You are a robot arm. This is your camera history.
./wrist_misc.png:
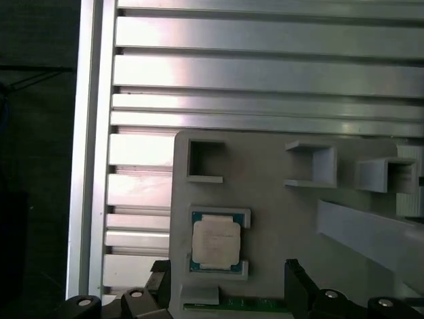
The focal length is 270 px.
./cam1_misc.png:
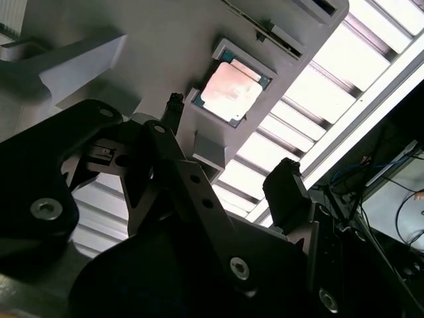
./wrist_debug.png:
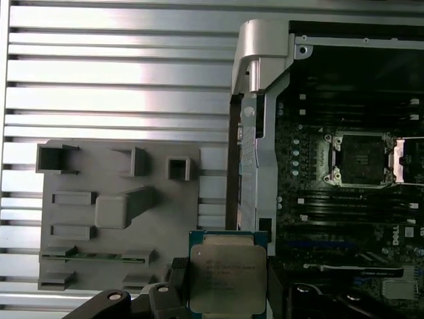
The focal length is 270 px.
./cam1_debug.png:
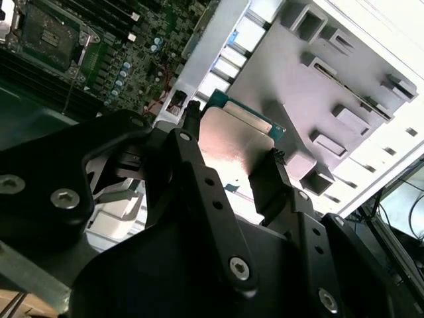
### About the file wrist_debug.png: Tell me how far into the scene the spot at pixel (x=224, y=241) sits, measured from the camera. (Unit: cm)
15.2 cm

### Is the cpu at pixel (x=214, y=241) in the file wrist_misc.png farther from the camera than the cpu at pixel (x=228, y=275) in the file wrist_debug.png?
yes

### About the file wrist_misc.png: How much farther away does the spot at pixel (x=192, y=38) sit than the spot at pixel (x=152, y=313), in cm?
18.0 cm

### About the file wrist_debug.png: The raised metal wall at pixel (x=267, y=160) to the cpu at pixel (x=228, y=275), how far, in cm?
10.0 cm

